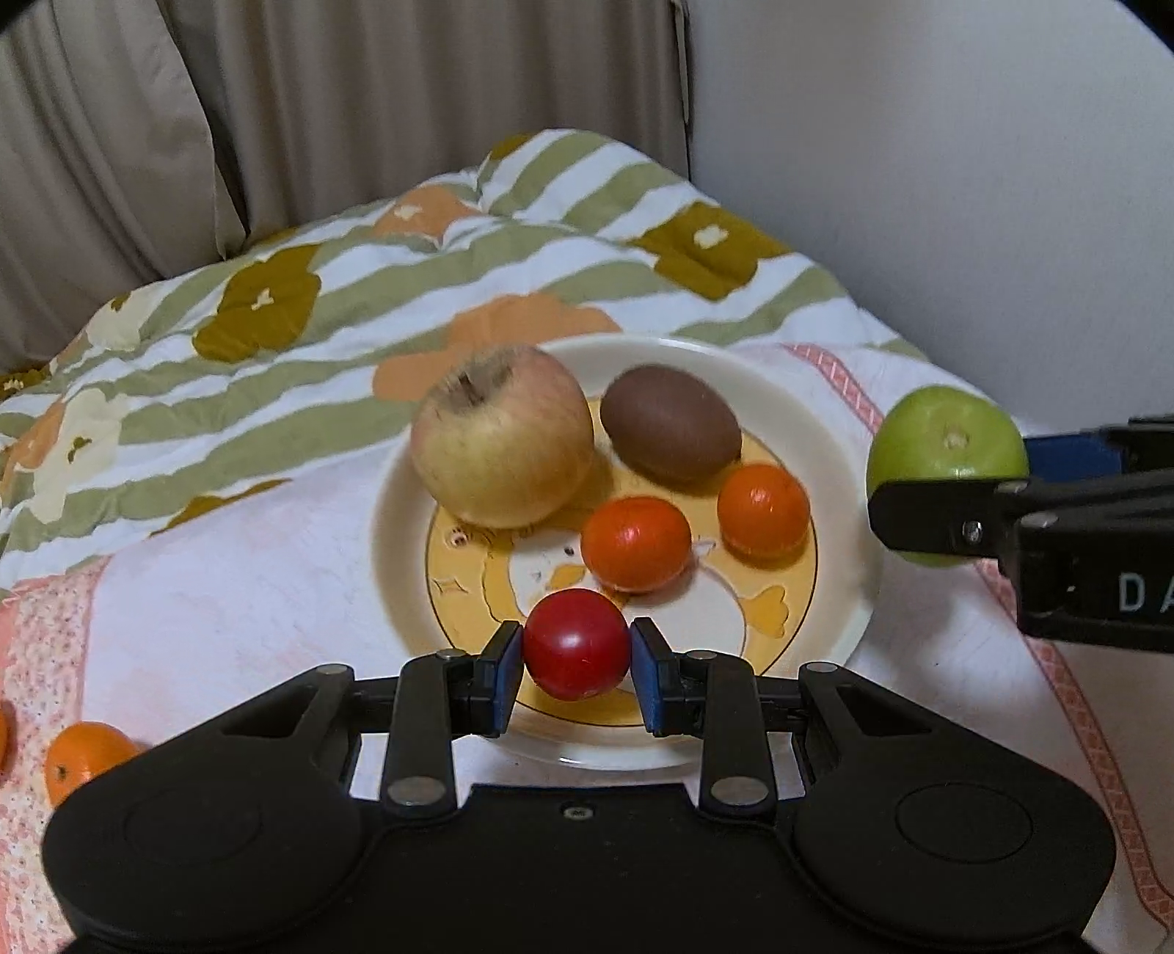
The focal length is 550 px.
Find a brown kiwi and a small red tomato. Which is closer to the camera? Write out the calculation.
Brown kiwi: pixel (669, 424), depth ≈ 22.1 cm
Small red tomato: pixel (577, 654), depth ≈ 13.8 cm
Comparison: 13.8 < 22.1
Closer: small red tomato
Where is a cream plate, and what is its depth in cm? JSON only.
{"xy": [396, 514], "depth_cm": 21.8}
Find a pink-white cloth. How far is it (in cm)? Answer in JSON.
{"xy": [219, 587], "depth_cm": 23.1}
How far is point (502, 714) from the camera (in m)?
0.108
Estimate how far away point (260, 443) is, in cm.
55.5
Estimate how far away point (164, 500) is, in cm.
54.0
